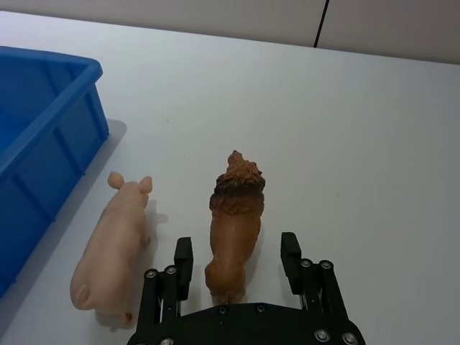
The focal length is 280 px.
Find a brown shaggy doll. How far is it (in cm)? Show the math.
Pixel: (236, 216)
Endpoints: (210, 226), (260, 229)
Size in the image = √((260 − 210)² + (229 − 226)²) = 50 px
Physical size ≈ 2.9 cm
Depth = focal length × physical size / size in the image = 280 × 2.9 / 50 = 16.2 cm
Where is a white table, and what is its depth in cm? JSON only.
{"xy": [374, 144], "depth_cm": 30.0}
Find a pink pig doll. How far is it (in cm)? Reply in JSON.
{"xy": [118, 245], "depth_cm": 16.0}
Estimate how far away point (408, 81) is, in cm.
38.1
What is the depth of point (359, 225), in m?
0.23
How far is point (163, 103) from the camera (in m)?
0.32
